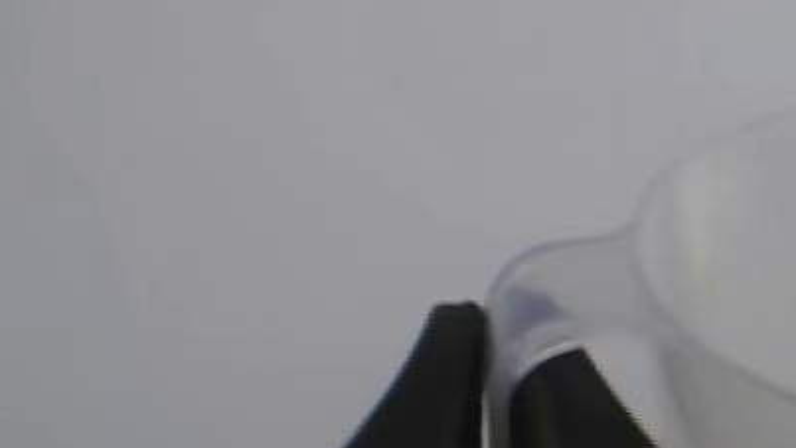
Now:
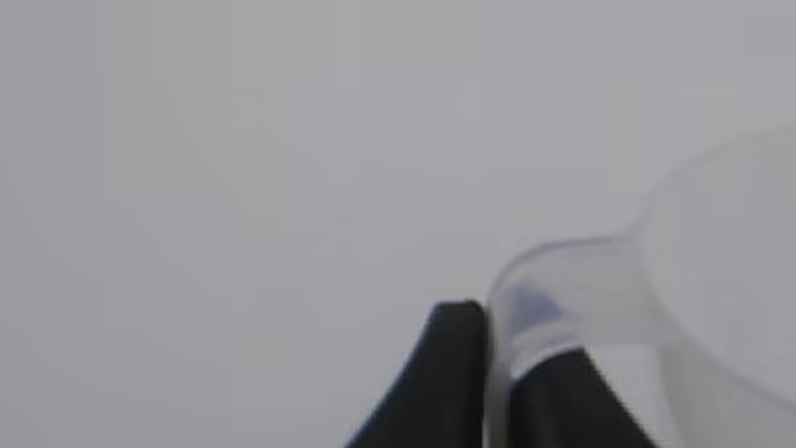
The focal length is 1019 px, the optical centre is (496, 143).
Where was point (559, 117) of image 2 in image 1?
[423, 193]
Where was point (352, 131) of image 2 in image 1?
[215, 179]
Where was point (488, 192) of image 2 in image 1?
[344, 257]
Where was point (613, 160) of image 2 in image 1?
[469, 241]
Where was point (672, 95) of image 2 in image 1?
[533, 187]
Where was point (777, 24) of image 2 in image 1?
[637, 134]
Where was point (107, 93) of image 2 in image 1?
out of view
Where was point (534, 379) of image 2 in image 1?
on the gripper
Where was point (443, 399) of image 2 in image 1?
on the gripper
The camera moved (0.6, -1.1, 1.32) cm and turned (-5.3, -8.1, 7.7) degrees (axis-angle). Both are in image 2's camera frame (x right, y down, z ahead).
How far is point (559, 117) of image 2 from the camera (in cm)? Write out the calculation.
Same point in image 1: (423, 193)
Lens distortion: small
Corrected for the turn = (423, 193) rotated by (5.3, 8.1, -7.7) degrees = (568, 98)
Parallax in y = 98 - 117 = -19 px
Pixels from centre = 98 - 143 = -45 px
Depth = (focal length × move down - pixels from centre × move ahead) / parallax = (1019 × (-1.1) - (-45) × 1.32) / (-19) = (-1120.9 - (-59.4)) / (-19) = -1061.5 / (-19) = 55.9 cm
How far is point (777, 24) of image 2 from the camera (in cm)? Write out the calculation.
Same point in image 1: (637, 134)
Lens distortion: small
Corrected for the turn = (637, 134) rotated by (5.3, 8.1, -7.7) degrees = (780, 8)
Parallax in y = 8 - 24 = -16 px
Pixels from centre = 8 - 143 = -135 px
Depth = (focal length × move down - pixels from centre × move ahead) / parallax = (1019 × (-1.1) - (-135) × 1.32) / (-16) = (-1120.9 - (-178.2)) / (-16) = -942.7 / (-16) = 58.9 cm
